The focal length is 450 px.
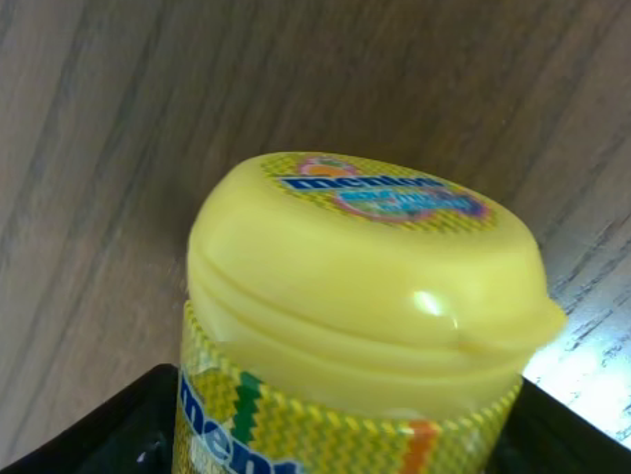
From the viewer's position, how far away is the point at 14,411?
16.3 centimetres

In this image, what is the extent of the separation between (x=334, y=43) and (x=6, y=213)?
0.358ft

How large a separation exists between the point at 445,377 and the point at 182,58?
88mm

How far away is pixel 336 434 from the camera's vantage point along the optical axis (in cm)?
6.3

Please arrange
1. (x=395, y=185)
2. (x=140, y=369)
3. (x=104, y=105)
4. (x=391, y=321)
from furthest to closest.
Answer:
(x=140, y=369)
(x=104, y=105)
(x=395, y=185)
(x=391, y=321)

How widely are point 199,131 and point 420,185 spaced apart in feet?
0.180

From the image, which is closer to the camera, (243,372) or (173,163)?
(243,372)

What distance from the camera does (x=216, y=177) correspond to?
0.111 metres

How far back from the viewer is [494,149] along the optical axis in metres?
0.092

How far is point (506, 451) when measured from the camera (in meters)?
0.072

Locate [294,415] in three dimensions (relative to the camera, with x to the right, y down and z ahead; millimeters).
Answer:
(-3, 25, 63)

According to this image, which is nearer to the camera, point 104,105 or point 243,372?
point 243,372

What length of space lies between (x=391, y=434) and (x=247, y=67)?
0.261ft

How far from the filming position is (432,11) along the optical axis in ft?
0.284

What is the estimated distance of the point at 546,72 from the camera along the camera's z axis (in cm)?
8.5

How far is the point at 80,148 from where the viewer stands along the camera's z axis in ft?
0.390

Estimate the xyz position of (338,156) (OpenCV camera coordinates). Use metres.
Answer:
(0.005, -0.017, 0.097)

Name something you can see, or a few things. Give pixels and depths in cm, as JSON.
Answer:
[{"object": "bottle", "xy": [361, 292], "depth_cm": 6.3}]
